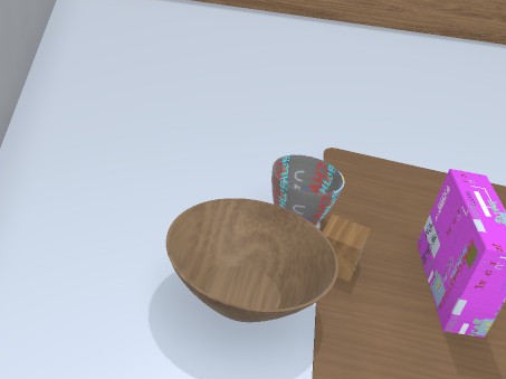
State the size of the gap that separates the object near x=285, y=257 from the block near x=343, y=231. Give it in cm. Approximately 1.5 centimetres
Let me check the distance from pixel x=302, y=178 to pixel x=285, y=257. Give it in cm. Approximately 12.2 centimetres
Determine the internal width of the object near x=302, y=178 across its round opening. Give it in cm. Approximately 6.6 centimetres
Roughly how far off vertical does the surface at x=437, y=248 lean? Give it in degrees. Approximately 0°
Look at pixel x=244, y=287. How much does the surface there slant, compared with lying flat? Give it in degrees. Approximately 0°
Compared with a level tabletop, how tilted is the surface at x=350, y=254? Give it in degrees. Approximately 90°
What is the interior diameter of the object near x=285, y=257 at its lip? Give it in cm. Approximately 12.7 centimetres
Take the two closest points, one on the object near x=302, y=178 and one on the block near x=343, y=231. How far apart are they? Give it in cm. Approximately 1.4 centimetres
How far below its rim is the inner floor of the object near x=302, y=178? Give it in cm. Approximately 4.5 centimetres
